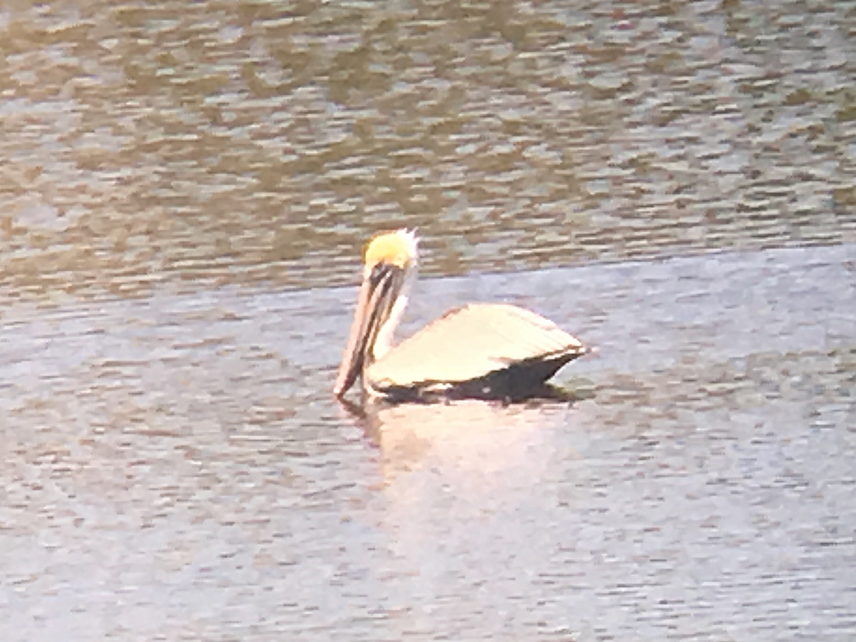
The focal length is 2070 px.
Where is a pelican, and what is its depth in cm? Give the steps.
Location: (444, 341)
Opposite edges: (354, 317), (585, 352)
Size in the image = √((585 − 354)² + (352 − 317)²) = 234 px
True size ≈ 53.0 cm
Distance = focal length × true size ÷ size in the image = 2070 × 53.0 ÷ 234 = 468.8 cm
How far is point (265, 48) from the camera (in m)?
5.592
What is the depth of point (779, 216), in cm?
536.7
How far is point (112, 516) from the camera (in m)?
4.408
